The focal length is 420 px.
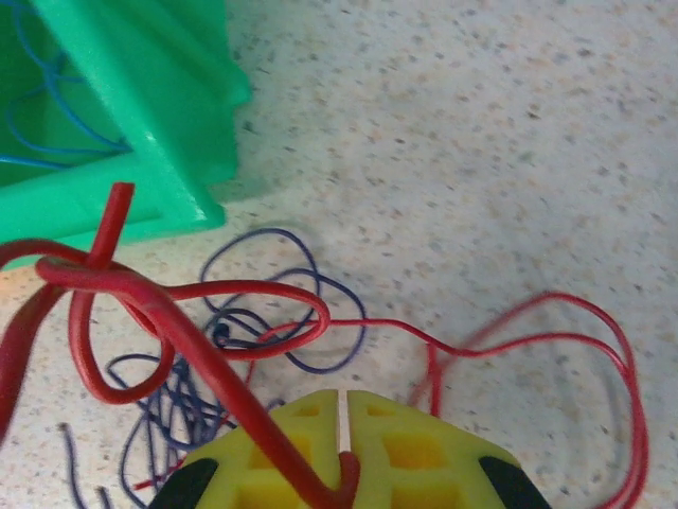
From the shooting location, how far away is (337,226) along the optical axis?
0.140 metres

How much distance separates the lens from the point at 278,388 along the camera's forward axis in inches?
5.56

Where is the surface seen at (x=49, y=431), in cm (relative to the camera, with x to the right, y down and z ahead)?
(-12.5, 7.4, 17.6)

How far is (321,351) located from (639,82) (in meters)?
0.122

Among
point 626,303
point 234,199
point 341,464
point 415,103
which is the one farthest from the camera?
point 234,199

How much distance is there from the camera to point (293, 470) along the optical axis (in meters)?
0.050

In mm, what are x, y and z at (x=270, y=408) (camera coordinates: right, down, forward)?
(-24, 51, 141)

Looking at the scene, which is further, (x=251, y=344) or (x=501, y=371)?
(x=251, y=344)

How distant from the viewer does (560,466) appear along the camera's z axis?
11.0cm

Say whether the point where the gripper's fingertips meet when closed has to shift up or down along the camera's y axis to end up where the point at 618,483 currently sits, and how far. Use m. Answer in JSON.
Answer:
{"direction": "down", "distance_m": 0.023}

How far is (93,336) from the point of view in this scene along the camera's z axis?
0.173 metres

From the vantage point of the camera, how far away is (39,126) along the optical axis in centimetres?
18.7

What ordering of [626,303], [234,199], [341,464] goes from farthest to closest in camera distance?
[234,199], [626,303], [341,464]

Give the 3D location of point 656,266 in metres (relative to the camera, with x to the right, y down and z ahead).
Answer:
(0.083, 0.002, 0.108)

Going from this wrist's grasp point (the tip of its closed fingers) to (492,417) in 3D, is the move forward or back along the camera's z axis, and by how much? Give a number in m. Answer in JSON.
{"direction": "forward", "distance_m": 0.024}

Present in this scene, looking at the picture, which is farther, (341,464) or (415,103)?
(415,103)

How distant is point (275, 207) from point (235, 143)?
31 millimetres

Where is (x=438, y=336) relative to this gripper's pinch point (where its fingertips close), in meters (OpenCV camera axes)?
(0.028, -0.011, 0.032)

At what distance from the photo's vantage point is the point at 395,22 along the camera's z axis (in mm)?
141

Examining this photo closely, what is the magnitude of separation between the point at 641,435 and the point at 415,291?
6.8cm

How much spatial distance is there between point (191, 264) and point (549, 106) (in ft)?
0.439

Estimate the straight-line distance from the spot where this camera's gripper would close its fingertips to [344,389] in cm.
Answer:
4.1

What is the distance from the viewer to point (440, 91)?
0.133 metres

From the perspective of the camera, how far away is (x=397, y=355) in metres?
0.129

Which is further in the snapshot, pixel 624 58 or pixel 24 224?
pixel 24 224

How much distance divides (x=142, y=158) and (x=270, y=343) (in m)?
0.071

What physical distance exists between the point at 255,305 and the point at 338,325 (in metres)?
0.032
